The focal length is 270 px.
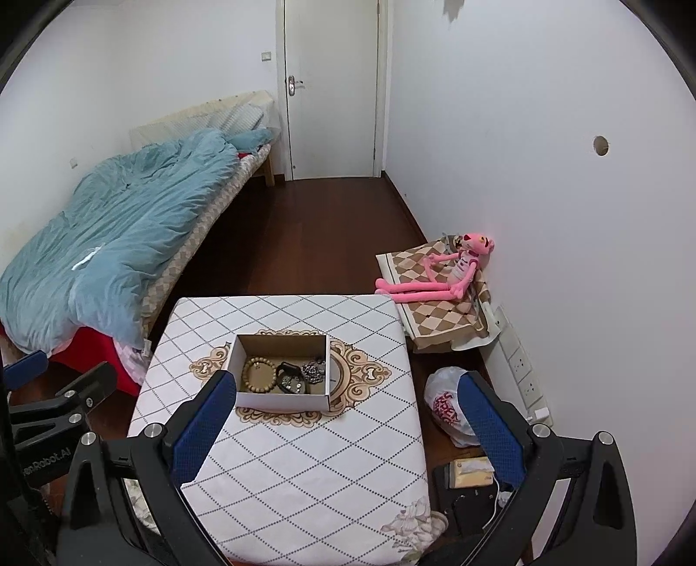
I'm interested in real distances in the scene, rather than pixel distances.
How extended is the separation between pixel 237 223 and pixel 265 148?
62.6cm

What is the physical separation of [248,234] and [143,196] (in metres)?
0.808

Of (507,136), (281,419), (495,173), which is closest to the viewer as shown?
(281,419)

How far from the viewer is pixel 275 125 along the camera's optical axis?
1.903m

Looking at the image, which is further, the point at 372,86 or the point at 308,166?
the point at 308,166

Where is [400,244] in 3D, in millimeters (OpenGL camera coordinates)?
(335, 319, -1624)

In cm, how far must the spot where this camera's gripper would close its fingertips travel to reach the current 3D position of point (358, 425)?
34.9

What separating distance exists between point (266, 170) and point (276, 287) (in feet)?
4.815

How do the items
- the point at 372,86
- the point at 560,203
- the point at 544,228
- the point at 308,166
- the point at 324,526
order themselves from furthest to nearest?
the point at 308,166 → the point at 372,86 → the point at 544,228 → the point at 560,203 → the point at 324,526

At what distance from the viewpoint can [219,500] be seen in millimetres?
307

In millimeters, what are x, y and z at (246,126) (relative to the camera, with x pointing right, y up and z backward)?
(-837, 1427, -1817)

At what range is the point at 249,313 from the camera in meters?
0.610

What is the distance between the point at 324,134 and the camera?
213.7cm

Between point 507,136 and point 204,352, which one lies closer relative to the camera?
point 204,352

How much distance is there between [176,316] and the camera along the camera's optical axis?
0.593 meters

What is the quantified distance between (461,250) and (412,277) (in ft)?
0.719

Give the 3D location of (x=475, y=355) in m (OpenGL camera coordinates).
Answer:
(0.513, -0.237, -0.966)

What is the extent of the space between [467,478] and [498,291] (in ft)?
2.034

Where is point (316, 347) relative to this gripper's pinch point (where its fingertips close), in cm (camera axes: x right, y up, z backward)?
(-5.9, -6.0, -37.1)

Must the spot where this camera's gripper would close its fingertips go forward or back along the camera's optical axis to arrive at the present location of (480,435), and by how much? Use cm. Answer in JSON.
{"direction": "back", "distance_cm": 4.4}

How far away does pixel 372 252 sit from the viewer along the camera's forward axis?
1.555 metres

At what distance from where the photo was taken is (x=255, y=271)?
142.0cm

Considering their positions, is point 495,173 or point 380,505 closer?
point 380,505

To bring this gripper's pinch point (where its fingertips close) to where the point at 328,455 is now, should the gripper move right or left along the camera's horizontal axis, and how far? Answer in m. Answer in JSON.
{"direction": "left", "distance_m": 0.031}

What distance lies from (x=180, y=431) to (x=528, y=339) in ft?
2.734

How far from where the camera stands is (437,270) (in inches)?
41.56

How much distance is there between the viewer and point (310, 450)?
0.390 m
